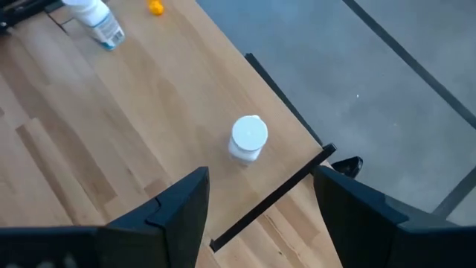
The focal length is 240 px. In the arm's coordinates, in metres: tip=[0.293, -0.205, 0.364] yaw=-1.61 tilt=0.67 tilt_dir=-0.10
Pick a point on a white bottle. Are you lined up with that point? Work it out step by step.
White bottle: pixel (248, 138)
Spot straight below the gripper: (243, 199)
Offset right in the picture ≈ 0.002 m
Offset up in the picture ≈ 0.059 m
Picture right, in the arm's axes = (cos(yaw), sin(yaw)) = (cos(-1.61), sin(-1.61)) = (-0.039, -0.999)
Picture up, in the arm's axes = (-sin(yaw), cos(yaw)) = (0.999, -0.039)
Move = offset right × picture right + offset up × picture up = 0.002 × (-0.039, -0.999) + 0.059 × (0.999, -0.039) = (0.059, -0.004) m
Goal = tip + move = (0.293, -0.205) + (0.059, -0.004) = (0.352, -0.209) m
Distance to move = √(0.059² + (-0.004)²) = 0.059 m
Lined up (within 0.02 m)? 0.059 ≥ 0.02, so no
